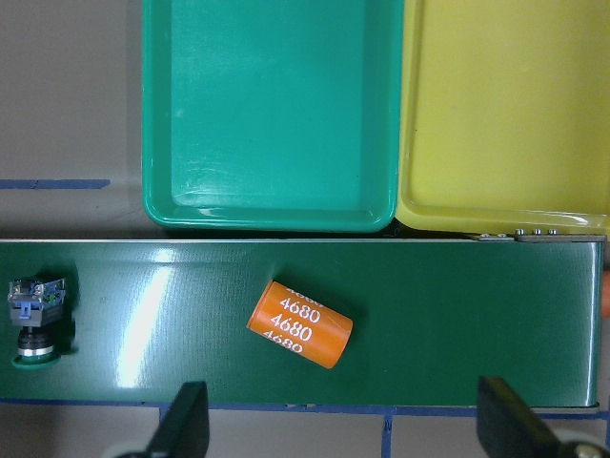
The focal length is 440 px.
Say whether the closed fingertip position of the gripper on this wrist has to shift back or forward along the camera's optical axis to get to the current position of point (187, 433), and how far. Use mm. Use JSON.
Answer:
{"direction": "back", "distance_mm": 38}

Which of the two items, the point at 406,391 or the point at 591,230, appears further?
the point at 591,230

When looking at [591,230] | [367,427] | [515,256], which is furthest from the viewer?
[367,427]

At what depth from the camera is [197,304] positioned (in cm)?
40.3

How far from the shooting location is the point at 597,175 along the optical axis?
1.462ft

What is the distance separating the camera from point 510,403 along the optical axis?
0.410 ft

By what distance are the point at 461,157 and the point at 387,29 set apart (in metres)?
0.145

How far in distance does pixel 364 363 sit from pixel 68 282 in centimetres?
28.0

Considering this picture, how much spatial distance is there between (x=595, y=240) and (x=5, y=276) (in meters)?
0.531

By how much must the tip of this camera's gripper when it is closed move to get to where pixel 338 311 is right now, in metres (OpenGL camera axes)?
(0.017, -0.016, -0.238)

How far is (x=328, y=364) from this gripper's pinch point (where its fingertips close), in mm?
230

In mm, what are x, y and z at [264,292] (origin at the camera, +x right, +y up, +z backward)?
(-37, -55, -385)

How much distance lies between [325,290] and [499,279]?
153mm

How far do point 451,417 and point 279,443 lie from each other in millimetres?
184

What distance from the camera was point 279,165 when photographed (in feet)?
1.490

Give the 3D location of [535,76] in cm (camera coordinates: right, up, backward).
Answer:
(22.7, 15.2, -44.0)

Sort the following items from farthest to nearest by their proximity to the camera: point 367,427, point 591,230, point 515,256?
1. point 367,427
2. point 591,230
3. point 515,256

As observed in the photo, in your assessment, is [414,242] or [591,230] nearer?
[414,242]

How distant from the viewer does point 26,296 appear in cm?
38.3

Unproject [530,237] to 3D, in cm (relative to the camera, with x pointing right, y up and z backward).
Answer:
(19.4, -0.7, -38.5)

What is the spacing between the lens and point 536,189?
1.473 ft

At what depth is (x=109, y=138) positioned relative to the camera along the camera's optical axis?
46.3 centimetres

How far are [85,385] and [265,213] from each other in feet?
0.764

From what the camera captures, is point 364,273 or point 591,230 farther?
point 591,230

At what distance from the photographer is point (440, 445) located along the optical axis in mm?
470

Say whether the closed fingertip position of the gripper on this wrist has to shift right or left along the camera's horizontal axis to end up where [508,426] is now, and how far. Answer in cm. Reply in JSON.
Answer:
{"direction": "right", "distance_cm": 4.4}

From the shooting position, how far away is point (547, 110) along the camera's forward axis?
44.2cm
